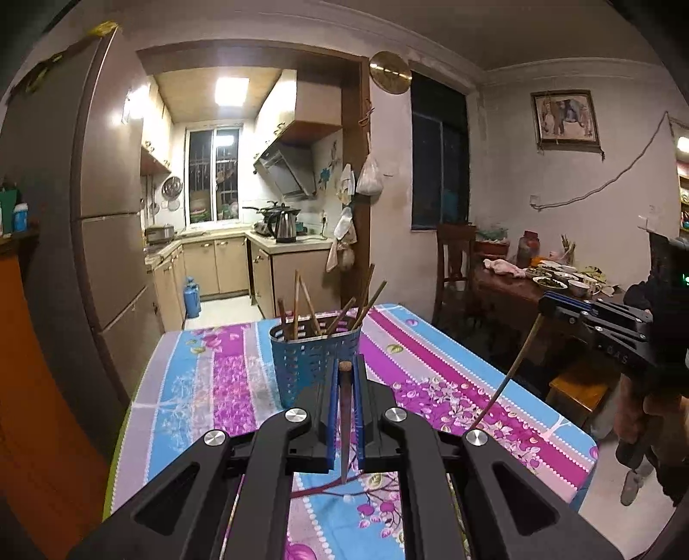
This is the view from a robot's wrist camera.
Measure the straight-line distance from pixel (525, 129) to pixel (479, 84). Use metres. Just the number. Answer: 0.700
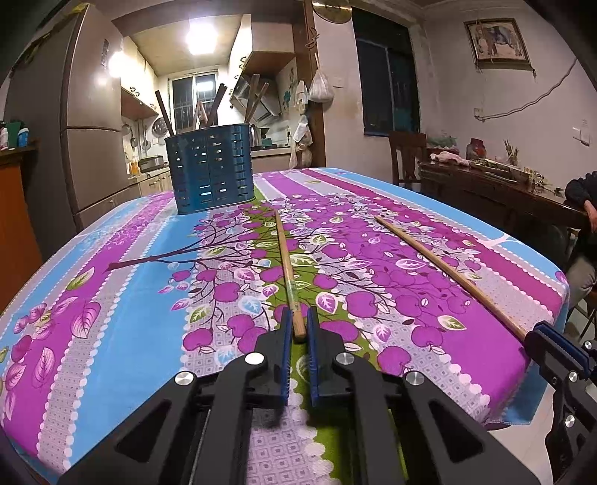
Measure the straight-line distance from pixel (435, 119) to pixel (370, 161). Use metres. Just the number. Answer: 1.018
